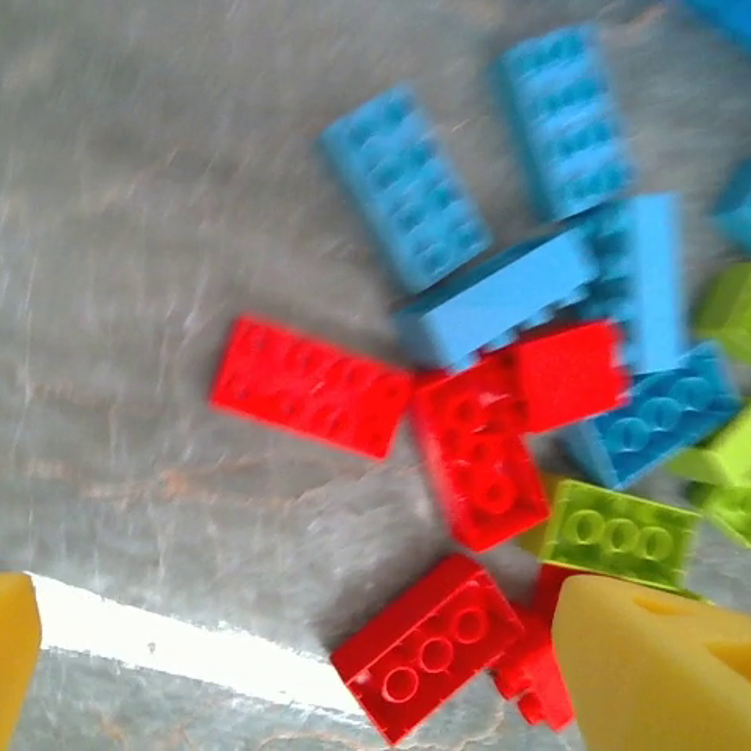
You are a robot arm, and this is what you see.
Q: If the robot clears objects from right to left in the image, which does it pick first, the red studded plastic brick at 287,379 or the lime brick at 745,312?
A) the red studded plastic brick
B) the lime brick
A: B
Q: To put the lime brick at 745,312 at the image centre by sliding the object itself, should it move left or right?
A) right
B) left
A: B
